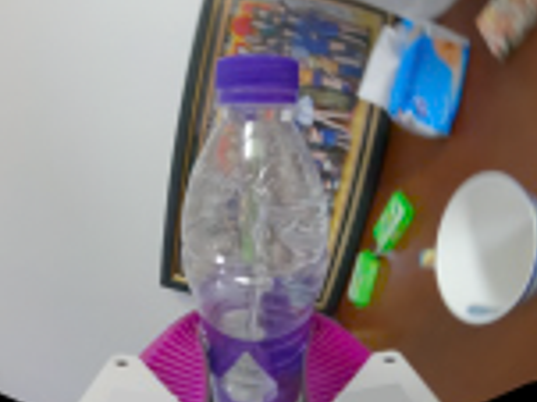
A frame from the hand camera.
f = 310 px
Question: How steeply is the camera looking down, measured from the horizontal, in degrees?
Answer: 11°

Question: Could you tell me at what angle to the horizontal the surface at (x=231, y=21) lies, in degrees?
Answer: 82°

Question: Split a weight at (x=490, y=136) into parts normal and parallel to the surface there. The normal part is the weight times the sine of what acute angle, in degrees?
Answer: 90°

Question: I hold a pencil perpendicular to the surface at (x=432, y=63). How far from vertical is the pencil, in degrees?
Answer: 71°

